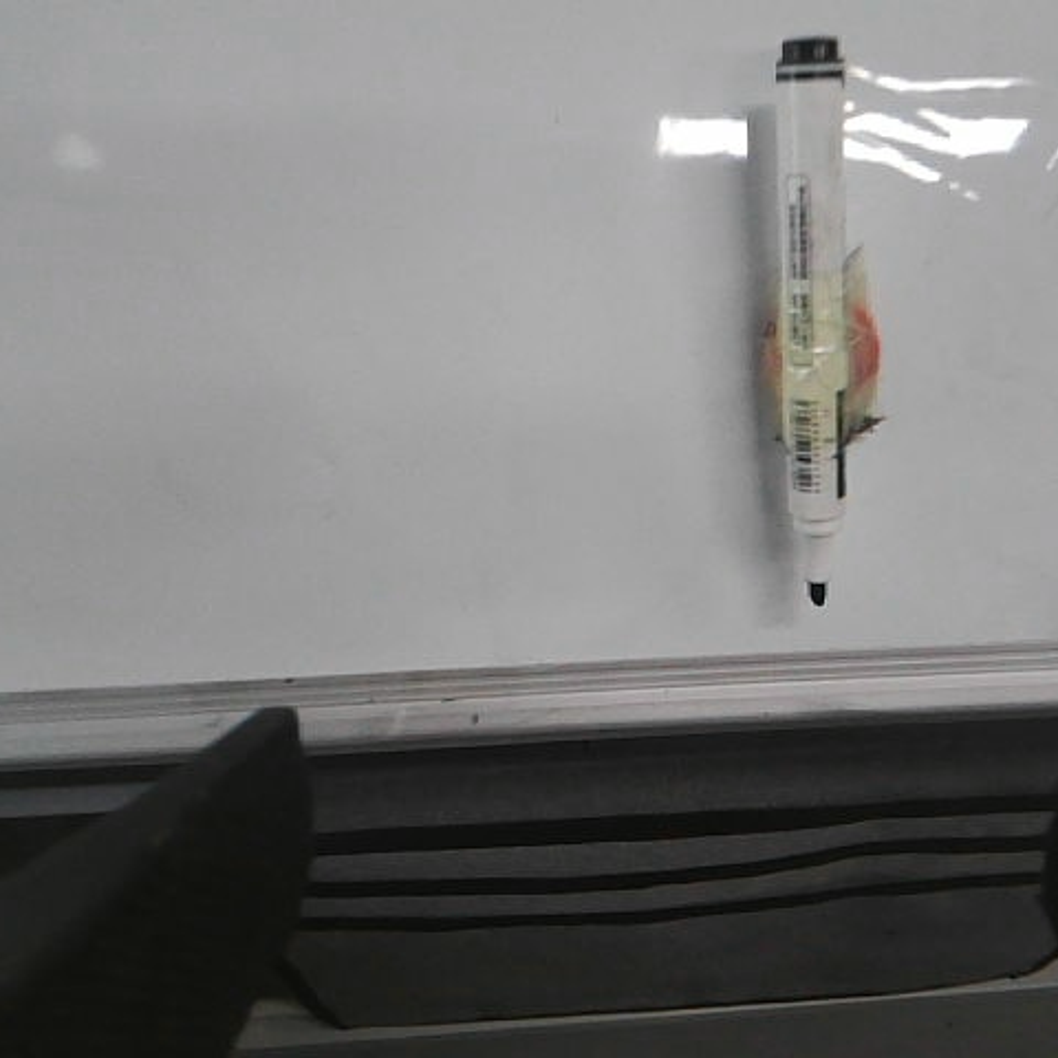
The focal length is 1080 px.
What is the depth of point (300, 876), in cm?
10.9
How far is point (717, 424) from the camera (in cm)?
28.2
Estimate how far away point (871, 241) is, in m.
0.27
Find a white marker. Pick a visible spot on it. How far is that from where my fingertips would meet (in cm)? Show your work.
Where the fingertips would meet: pixel (685, 794), depth: about 11.6 cm
White marker: pixel (812, 67), depth: about 23.7 cm
Ahead = object depth - fingertip depth = 23.7 - 11.6 = 12.1 cm
Right of the fingertips: about 2.7 cm
Down from the fingertips: about -12.4 cm
Total distance = sqrt(ahead^2 + right^2 + down^2) = sqrt(12.1^2 + 2.7^2 + (-12.4)^2) = 17.5 cm
